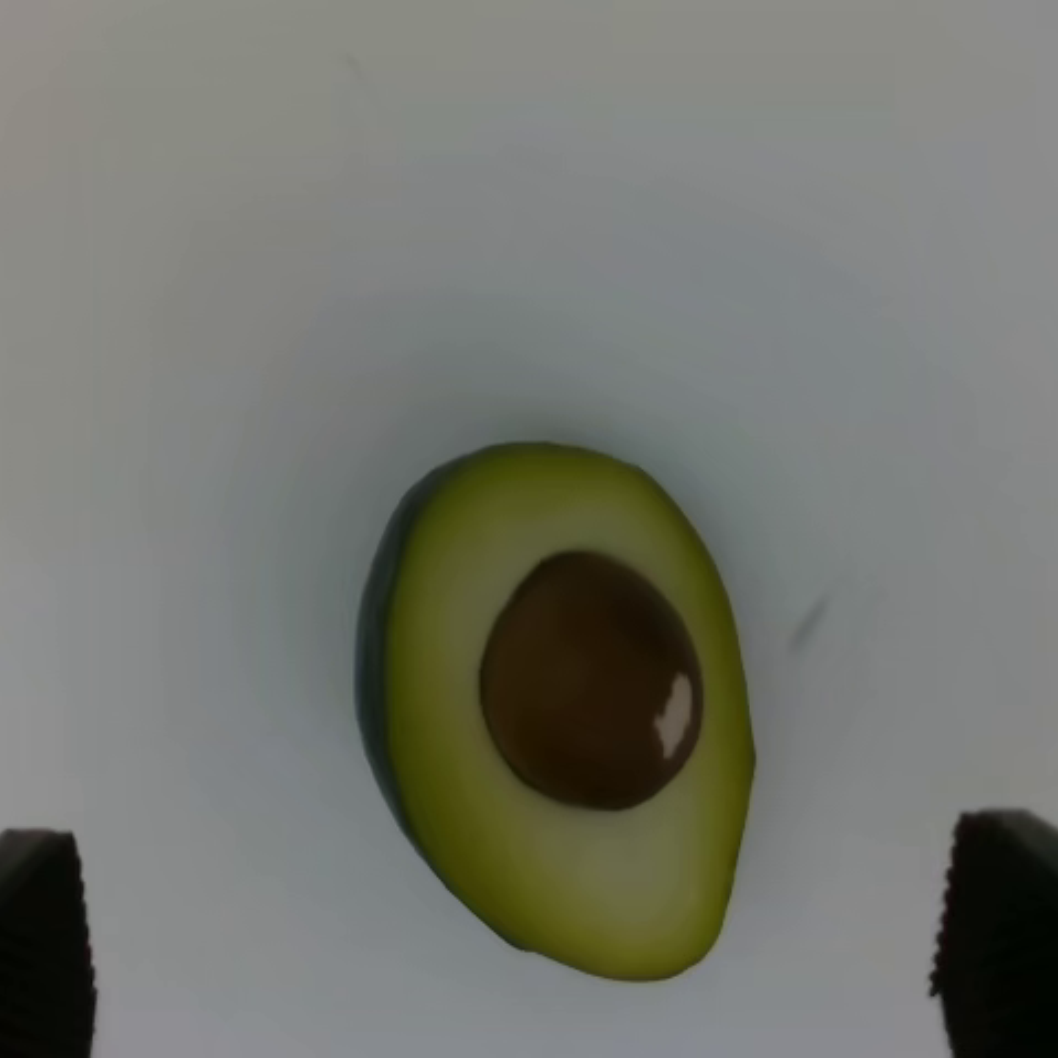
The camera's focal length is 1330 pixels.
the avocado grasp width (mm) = 64
